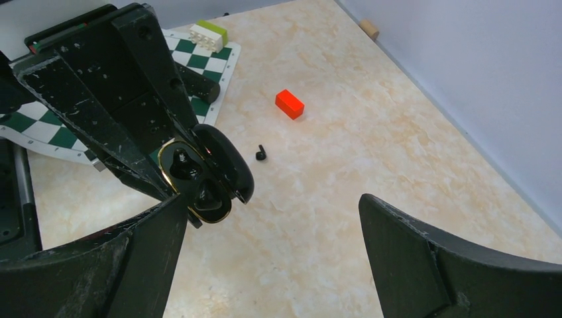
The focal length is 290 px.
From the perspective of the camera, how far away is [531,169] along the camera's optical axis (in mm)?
499

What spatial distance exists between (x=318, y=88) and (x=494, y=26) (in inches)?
12.09

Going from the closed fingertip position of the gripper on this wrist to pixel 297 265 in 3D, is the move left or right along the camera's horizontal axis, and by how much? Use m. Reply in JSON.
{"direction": "right", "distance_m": 0.026}

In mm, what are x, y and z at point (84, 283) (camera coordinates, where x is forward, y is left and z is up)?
(69, 48, -30)

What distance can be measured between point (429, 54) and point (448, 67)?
0.050 meters

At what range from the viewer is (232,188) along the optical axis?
6.34 inches

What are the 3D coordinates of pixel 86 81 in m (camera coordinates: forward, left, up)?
(0.162, 0.111, 0.046)

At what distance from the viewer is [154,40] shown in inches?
6.38

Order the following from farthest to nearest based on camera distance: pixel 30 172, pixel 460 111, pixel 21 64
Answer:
pixel 460 111
pixel 30 172
pixel 21 64

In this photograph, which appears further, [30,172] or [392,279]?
[30,172]

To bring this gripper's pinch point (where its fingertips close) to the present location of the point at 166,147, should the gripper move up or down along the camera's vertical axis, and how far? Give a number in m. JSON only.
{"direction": "up", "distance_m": 0.028}

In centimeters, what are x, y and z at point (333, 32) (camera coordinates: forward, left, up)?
(66.5, -12.2, 30.0)

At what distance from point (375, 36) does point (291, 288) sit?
1.957 feet

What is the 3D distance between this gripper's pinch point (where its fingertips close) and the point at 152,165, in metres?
0.078

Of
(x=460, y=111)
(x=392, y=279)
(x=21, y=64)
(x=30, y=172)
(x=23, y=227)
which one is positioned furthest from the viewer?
(x=460, y=111)

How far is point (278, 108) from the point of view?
53.6 centimetres

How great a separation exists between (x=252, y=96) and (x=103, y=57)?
1.281 feet

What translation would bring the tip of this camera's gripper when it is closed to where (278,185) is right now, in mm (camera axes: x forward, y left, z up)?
(310, 0, -18)

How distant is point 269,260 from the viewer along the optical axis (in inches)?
15.77

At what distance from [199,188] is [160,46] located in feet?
0.281

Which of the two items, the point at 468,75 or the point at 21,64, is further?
the point at 468,75

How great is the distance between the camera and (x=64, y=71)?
14.1cm

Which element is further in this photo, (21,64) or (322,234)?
(322,234)

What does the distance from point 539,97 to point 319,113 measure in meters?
0.351

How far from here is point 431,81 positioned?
23.88 inches

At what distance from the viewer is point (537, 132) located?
0.470 metres

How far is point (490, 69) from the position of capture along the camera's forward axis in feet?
1.630
